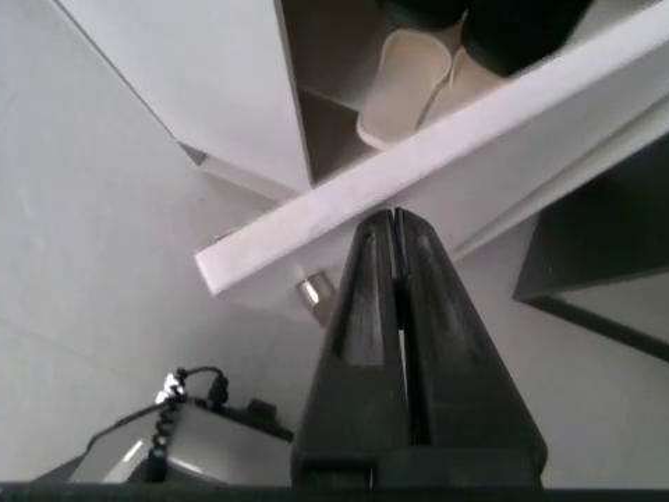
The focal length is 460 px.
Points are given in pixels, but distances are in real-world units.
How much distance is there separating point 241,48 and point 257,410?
2.409 ft

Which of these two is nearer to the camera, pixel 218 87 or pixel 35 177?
pixel 218 87

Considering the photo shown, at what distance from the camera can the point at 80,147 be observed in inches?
42.08

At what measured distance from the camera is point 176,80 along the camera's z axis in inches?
23.76

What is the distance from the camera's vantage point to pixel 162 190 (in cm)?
106.1

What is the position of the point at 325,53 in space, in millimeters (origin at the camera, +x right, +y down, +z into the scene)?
(-12, -260, 599)

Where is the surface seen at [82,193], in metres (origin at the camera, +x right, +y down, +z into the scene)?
(-0.567, -0.131, 1.059)

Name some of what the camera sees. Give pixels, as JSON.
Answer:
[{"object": "handle", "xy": [317, 289]}]

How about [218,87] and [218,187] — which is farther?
[218,187]

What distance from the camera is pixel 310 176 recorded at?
764 mm

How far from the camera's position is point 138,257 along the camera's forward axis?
104.5cm

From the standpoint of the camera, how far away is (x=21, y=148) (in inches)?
42.21

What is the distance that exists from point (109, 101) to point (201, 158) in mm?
275

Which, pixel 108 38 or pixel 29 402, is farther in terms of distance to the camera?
pixel 29 402

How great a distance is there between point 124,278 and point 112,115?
1.242 feet

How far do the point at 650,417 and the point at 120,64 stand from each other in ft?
3.911

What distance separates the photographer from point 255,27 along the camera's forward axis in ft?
1.300

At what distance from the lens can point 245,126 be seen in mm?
651
